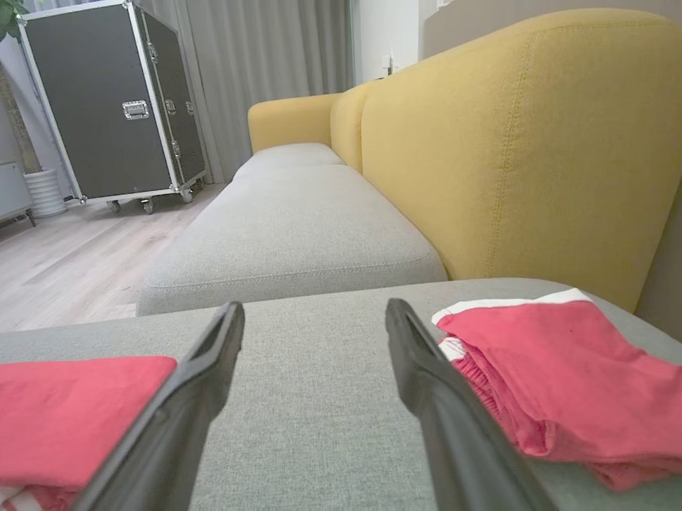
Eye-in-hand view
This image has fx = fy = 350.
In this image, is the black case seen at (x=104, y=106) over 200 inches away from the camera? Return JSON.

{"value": false}

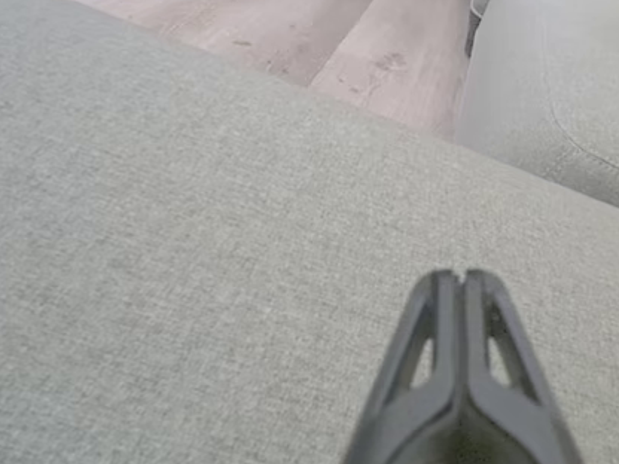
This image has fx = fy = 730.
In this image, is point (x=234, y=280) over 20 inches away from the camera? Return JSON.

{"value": false}

